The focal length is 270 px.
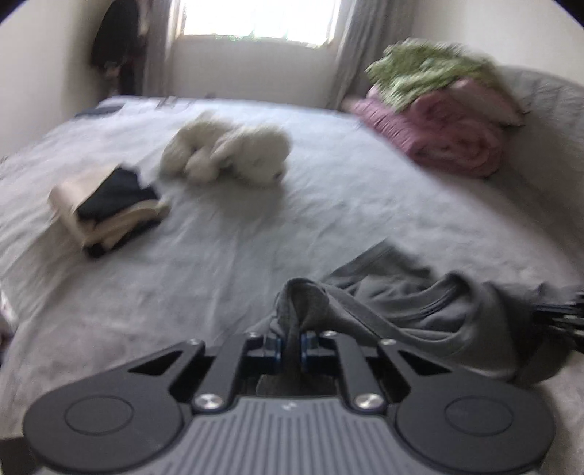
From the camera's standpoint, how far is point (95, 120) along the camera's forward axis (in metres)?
0.889

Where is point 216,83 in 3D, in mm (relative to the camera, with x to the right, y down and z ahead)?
(-643, -1532, 1993)

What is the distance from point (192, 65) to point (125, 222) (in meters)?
2.322

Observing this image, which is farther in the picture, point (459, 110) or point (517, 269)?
point (459, 110)

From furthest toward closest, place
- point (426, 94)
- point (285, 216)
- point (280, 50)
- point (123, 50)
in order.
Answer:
point (280, 50) > point (123, 50) > point (426, 94) > point (285, 216)

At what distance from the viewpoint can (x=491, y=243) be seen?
51.2 centimetres

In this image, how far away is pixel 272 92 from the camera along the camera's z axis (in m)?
2.094

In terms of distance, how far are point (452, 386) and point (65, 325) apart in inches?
12.94

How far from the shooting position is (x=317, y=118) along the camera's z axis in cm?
118.2

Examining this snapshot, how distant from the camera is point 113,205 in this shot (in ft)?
1.042

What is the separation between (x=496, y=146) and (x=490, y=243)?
2.204ft

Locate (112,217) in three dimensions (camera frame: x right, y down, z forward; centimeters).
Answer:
(-23.8, -5.4, 31.1)

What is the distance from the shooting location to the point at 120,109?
1.035m

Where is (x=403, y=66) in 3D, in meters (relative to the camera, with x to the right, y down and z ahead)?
(0.499, -0.834, 0.902)

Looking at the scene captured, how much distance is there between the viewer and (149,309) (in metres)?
0.262

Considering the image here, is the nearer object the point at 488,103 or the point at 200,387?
the point at 200,387

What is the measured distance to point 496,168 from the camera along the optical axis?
899 millimetres

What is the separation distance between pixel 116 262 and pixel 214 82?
233.0cm

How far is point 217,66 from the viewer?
1.897 metres

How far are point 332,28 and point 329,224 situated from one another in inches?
93.16

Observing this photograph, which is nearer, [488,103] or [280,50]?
[488,103]

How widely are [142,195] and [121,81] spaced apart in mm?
2321

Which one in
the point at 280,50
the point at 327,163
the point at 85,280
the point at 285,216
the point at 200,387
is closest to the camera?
the point at 200,387
